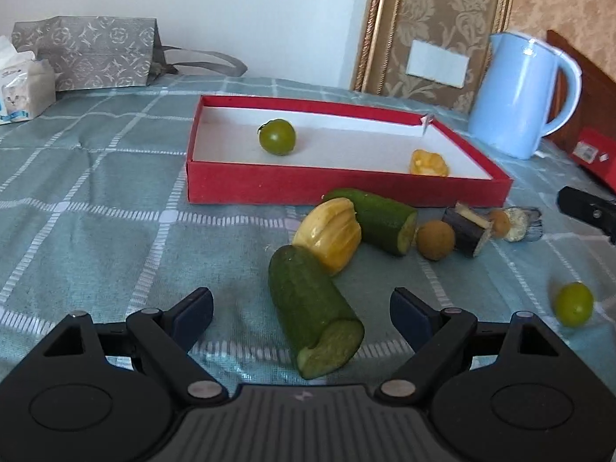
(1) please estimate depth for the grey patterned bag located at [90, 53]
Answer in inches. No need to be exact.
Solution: Close to 16 inches.
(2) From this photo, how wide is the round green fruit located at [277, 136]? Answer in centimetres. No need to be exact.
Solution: Looks like 4 centimetres.
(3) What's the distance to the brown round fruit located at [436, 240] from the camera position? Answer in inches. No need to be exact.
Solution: Looks like 8 inches.
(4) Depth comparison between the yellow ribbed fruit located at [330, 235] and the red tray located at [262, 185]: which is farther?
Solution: The red tray, it's more distant.
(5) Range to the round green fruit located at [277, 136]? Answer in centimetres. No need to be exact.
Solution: 30 centimetres or so.
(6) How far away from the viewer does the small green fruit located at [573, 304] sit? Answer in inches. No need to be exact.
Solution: I'd estimate 7 inches.
